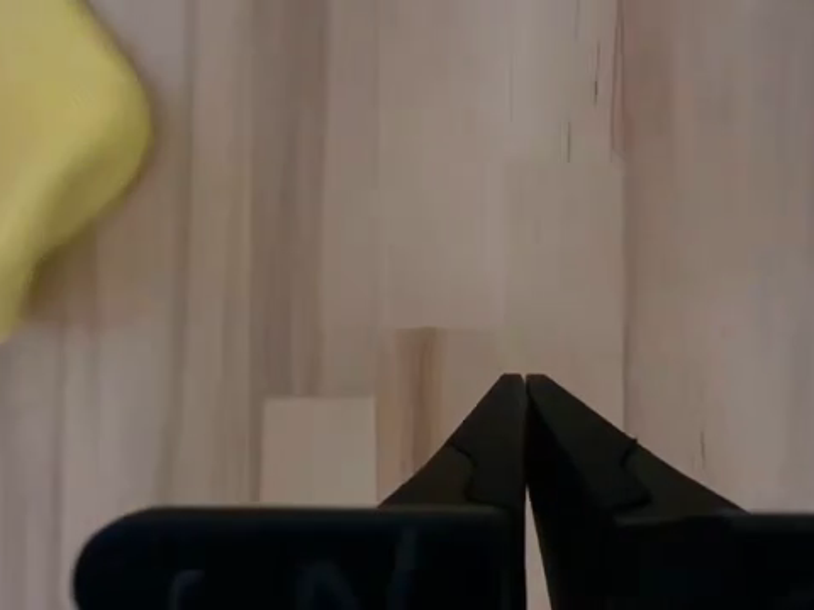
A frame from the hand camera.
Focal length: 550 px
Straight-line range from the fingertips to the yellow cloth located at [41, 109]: 187 millimeters.
